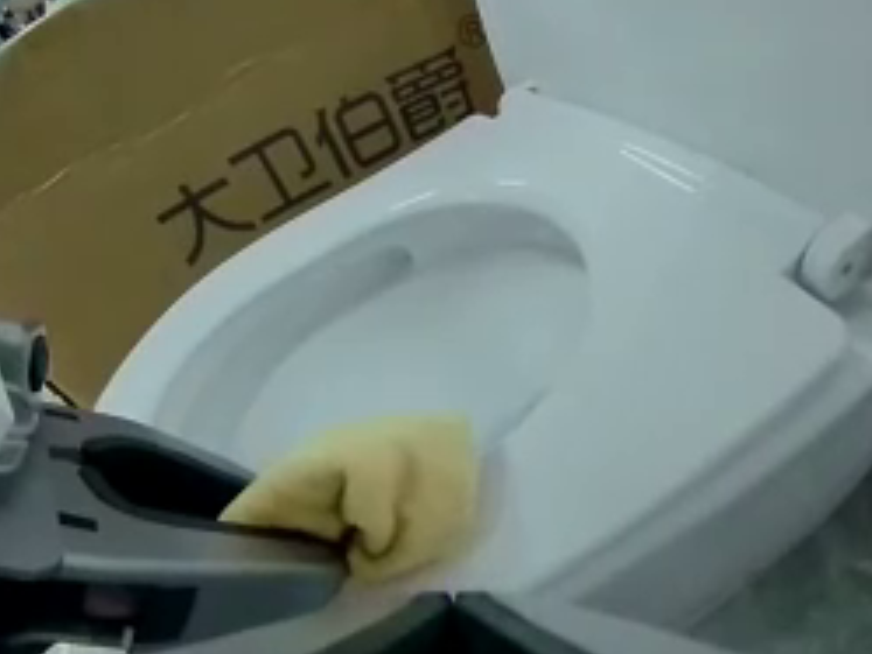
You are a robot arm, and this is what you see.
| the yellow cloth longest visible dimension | 8.2 cm. |
